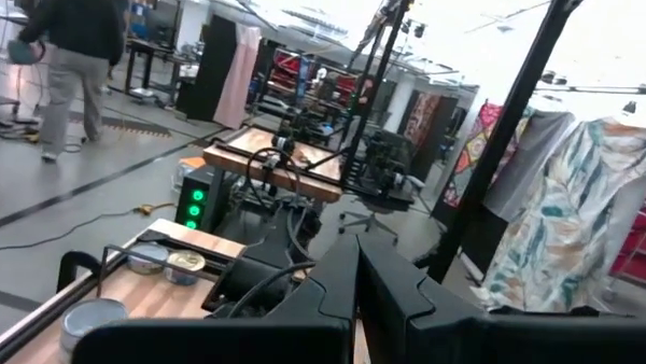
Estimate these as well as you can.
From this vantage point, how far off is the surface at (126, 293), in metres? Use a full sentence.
Along the camera's viewing axis, the surface at (126, 293) is 0.730 metres out.
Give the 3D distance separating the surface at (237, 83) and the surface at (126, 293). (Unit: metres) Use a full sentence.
A string stretched from the surface at (237, 83) to the surface at (126, 293) would measure 4.965 metres.
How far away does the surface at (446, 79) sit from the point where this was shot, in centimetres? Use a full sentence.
The estimated depth of the surface at (446, 79) from the camera is 492.6 centimetres.
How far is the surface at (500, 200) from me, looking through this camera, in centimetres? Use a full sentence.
The range from the camera to the surface at (500, 200) is 358.1 centimetres.
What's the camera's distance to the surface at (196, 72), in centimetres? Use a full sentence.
In camera coordinates, the surface at (196, 72) has a depth of 538.2 centimetres.
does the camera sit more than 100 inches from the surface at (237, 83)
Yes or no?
Yes.
